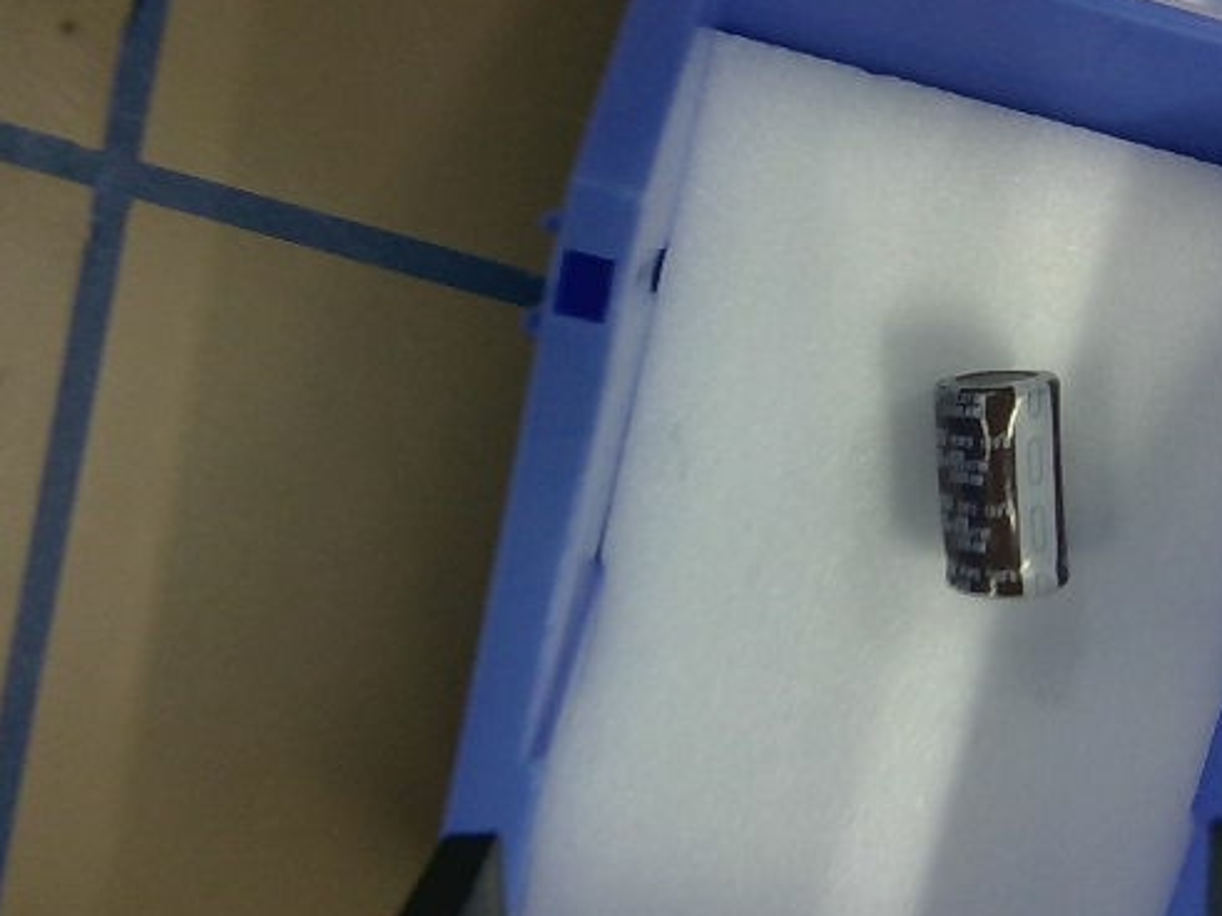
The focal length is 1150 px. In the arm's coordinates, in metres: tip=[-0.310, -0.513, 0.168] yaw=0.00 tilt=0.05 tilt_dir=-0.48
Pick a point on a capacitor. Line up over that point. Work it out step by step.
Capacitor: at (996, 419)
Spot straight below the gripper: (781, 577)
Gap right in the image ≈ 0.051 m
Gap up in the image ≈ 0.045 m
Image right, in the arm's axes = (cos(yaw), sin(yaw)) = (cos(0.00), sin(0.00)) = (1.000, 0.000)
Image up, in the arm's axes = (-sin(yaw), cos(yaw)) = (0.000, 1.000)
Move = gap right × image right + gap up × image up = 0.051 × (1.000, 0.000) + 0.045 × (0.000, 1.000) = (0.051, 0.045) m
New position = tip + move = (-0.310, -0.513) + (0.051, 0.045) = (-0.259, -0.468) m
Length of the move = √(0.051² + 0.045²) = 0.068 m
Lined up before the move (within 0.02 m)? 0.068 ≥ 0.02, so no
